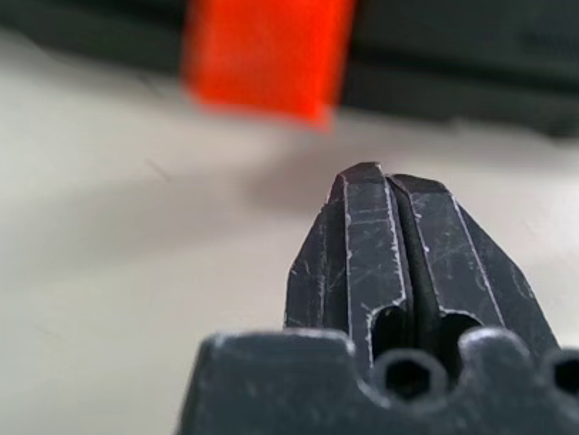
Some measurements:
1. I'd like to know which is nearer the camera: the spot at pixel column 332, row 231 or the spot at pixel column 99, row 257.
the spot at pixel column 332, row 231
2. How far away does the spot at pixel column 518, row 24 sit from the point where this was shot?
11.8cm
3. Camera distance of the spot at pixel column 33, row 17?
13.5cm
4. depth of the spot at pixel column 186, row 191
13.3cm
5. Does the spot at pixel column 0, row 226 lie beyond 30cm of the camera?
no
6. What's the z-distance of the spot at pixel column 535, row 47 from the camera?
12.4cm
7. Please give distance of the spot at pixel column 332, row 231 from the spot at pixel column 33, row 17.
10.1cm
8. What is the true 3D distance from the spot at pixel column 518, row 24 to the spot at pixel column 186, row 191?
8.4cm
